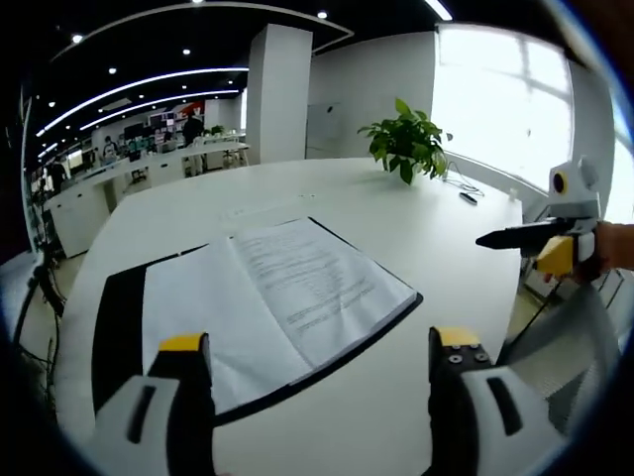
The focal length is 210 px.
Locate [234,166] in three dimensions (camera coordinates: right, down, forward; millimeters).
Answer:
(-1889, -1603, 4177)

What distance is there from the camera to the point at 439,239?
0.441 m

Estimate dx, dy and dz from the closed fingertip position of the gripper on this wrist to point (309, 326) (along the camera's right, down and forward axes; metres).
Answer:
(-0.015, 0.043, 0.109)

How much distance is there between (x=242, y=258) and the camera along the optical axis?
329 mm

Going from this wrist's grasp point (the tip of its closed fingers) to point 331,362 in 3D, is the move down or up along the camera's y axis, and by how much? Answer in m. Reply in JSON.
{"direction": "down", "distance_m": 0.072}

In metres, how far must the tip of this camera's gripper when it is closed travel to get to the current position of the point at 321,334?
0.112

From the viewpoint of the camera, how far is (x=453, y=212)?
1.993 ft

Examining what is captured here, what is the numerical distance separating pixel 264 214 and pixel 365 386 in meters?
0.431

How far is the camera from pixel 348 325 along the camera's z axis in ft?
0.744

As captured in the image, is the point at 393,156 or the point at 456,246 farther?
the point at 393,156

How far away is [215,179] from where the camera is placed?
0.790m

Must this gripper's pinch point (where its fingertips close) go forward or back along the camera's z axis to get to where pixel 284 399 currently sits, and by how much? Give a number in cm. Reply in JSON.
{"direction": "forward", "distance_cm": 4.0}

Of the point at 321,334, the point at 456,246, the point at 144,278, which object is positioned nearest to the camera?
the point at 321,334

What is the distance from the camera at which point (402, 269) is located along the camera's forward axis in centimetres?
34.0

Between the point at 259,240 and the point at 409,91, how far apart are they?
2.739 metres

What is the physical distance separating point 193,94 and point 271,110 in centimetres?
459.8

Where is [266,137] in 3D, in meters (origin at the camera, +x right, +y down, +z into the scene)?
(-0.707, -1.364, 2.530)

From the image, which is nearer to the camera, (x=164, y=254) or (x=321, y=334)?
(x=321, y=334)

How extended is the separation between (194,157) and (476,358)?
493.4cm

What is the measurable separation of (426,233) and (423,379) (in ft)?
1.203

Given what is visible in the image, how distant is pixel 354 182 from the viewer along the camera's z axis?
31.29 inches

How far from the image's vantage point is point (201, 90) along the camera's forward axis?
173.22 inches

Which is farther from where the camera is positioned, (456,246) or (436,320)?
(456,246)

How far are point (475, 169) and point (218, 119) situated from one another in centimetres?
688.2

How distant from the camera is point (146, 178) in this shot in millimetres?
3485

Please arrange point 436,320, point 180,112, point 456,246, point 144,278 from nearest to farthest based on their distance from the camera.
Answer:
point 436,320 → point 144,278 → point 456,246 → point 180,112

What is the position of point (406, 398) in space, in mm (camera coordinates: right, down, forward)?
(90, 164, 153)
